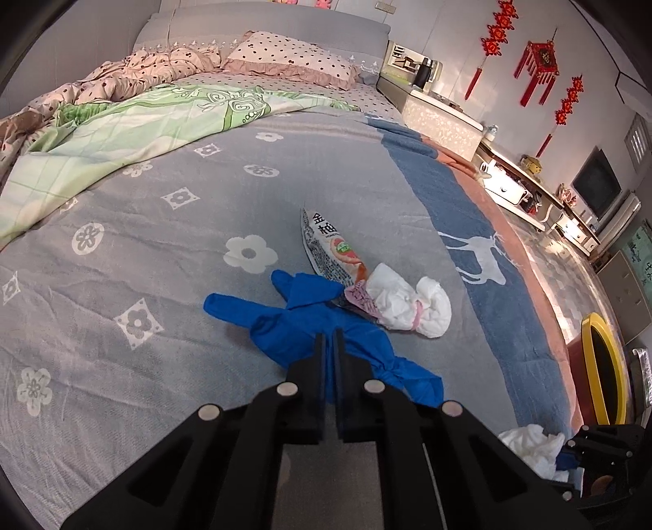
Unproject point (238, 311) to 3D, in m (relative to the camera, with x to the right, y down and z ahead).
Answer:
(-0.054, 0.021, 0.148)

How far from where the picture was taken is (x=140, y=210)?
8.36 inches

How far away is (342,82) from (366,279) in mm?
1346

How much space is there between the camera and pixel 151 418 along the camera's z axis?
0.362ft

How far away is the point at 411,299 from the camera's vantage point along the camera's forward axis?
0.194 metres

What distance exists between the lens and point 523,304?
0.812 ft

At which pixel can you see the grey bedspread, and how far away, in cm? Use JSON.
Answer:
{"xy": [164, 252], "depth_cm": 19.0}

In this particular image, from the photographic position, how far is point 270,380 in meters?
0.152

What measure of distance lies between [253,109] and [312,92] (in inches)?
27.79

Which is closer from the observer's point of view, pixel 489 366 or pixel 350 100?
pixel 489 366

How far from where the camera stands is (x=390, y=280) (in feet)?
0.656

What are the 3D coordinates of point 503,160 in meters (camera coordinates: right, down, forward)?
(1.445, -0.955, 1.499)

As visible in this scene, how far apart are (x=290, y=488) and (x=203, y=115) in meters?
0.548

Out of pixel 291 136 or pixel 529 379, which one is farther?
pixel 291 136

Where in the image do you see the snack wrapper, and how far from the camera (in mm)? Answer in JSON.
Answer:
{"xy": [331, 249], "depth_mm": 215}

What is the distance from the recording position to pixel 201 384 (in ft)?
0.451

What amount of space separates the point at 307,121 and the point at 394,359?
49.1 centimetres

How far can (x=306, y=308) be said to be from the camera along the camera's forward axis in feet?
0.525

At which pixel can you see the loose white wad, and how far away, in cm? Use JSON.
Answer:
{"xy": [407, 301], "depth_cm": 19.4}

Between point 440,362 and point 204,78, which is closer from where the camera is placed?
point 440,362
